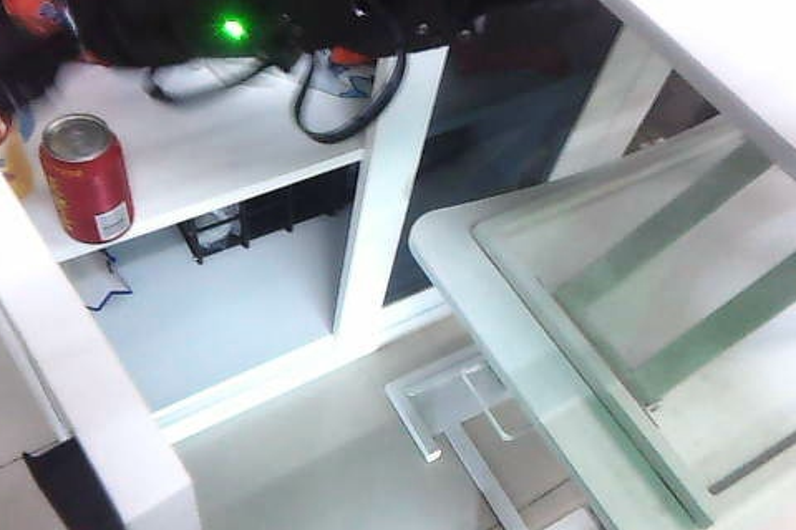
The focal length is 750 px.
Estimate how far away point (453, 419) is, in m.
1.19
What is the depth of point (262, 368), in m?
1.11
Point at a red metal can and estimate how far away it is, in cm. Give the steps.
Position in the image: (82, 156)
Endpoints: (68, 116), (109, 239)
Span in pixels = √((109 - 68)² + (239 - 116)²) = 130 px
Physical span ≈ 11.9 cm
Distance = focal length × physical span / span in pixels = 750 × 11.9 / 130 = 68.7 cm
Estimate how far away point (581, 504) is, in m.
1.13
